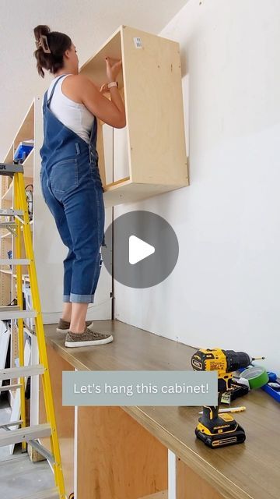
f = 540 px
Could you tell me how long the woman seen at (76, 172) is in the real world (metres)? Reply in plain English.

Maybe 1.58 metres.

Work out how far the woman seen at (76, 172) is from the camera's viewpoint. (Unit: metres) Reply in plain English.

Approximately 2.71 metres.

